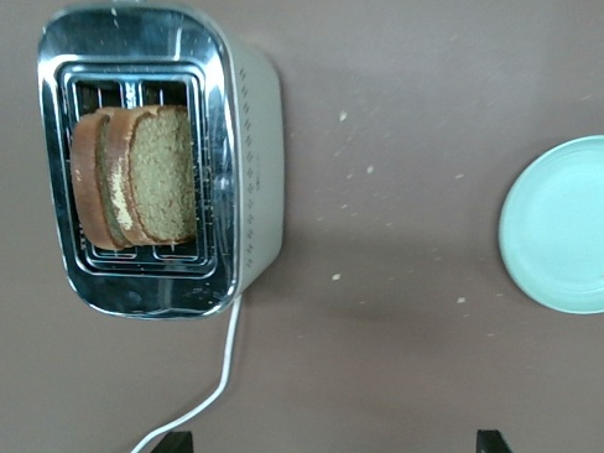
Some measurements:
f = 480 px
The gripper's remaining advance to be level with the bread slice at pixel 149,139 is 19.3 cm.
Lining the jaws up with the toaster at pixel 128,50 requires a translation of 16.7 cm to the left and 20.0 cm up.
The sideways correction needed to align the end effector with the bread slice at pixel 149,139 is 14.8 cm to the left.
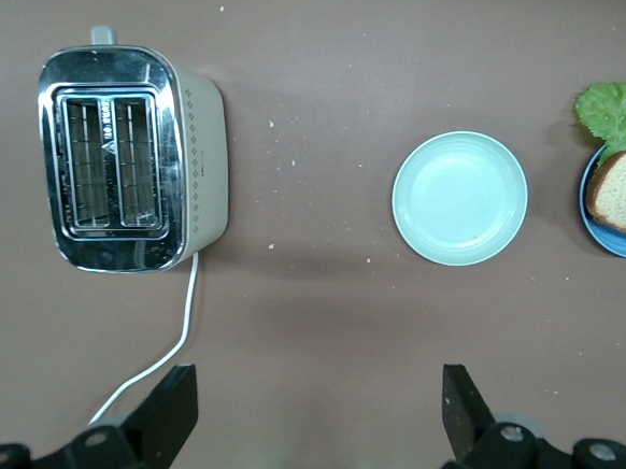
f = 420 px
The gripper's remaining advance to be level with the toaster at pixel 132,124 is 31.8 cm.
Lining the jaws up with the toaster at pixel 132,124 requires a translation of 23.4 cm to the left and 13.8 cm up.
